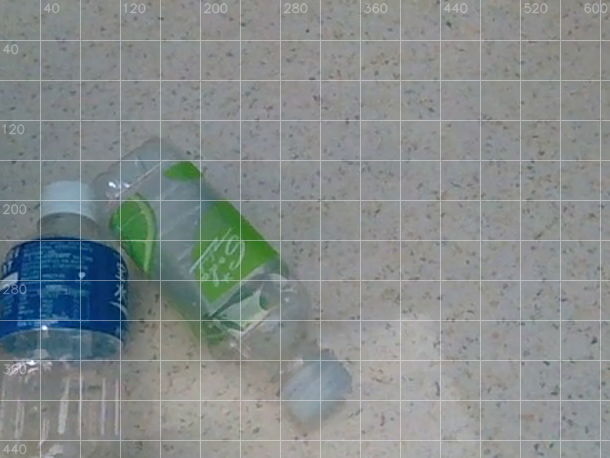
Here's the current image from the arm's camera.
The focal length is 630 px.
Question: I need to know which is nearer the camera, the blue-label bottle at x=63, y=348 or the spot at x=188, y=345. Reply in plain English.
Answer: The blue-label bottle at x=63, y=348, I think.

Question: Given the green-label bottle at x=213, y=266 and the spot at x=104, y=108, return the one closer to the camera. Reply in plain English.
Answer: The green-label bottle at x=213, y=266, by the look of it.

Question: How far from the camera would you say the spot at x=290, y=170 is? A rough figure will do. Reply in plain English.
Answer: That's 38cm.

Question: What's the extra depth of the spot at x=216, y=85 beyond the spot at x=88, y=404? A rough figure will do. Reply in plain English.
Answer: Something like 14cm.

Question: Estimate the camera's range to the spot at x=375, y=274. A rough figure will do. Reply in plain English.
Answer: I'd estimate 35cm.

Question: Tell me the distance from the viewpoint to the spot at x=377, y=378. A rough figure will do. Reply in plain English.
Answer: Somewhere near 32cm.

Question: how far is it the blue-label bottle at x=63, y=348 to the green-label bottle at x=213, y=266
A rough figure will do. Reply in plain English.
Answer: Just about 8cm.

